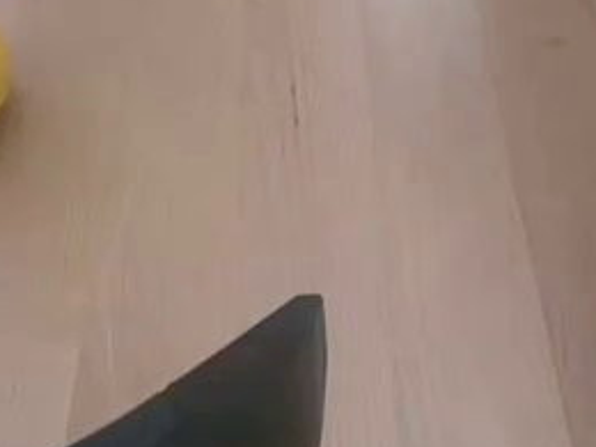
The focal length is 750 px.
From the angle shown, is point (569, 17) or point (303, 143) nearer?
point (303, 143)

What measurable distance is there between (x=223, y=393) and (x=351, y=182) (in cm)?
18.8

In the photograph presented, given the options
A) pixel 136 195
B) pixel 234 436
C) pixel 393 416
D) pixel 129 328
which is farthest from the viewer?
pixel 136 195

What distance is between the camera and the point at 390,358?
22.1cm

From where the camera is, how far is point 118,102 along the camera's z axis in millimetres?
291

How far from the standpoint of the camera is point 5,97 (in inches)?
11.22

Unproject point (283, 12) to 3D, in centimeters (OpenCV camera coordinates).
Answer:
(-0.5, -8.6, 30.9)

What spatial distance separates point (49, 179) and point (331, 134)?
3.92 inches

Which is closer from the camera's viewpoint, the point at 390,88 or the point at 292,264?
the point at 292,264

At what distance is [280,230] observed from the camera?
0.25m

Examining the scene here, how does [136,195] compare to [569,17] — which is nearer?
[136,195]

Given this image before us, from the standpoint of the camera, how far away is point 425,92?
0.910 ft

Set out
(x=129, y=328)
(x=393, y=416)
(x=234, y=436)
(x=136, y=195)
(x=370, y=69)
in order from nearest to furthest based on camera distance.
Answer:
(x=234, y=436) < (x=393, y=416) < (x=129, y=328) < (x=136, y=195) < (x=370, y=69)

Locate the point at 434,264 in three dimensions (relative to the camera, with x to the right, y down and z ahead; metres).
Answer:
(0.044, 0.013, 0.237)

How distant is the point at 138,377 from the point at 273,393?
0.517 ft

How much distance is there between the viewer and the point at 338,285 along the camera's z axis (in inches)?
9.32

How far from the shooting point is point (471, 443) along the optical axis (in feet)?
0.67

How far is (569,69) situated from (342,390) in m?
0.15

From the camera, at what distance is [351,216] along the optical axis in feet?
0.82

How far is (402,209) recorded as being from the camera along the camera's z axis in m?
0.25

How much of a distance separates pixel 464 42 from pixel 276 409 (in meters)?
0.24

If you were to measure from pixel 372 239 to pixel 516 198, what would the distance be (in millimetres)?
52

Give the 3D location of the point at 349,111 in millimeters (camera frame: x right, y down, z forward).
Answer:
(20, -41, 276)
